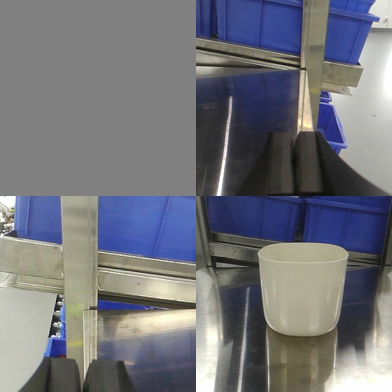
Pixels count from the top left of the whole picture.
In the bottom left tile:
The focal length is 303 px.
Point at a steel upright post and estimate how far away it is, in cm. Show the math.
Location: (80, 265)
Edge pixels: (64, 281), (97, 281)
Apparent size = 97 − 64 = 33 px
Real size ≈ 5.9 cm
Distance = focal length × real size / apparent size = 303 × 5.9 / 33 = 54.2 cm
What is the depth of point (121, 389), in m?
0.094
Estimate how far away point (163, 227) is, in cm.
64.5
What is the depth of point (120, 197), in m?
0.612
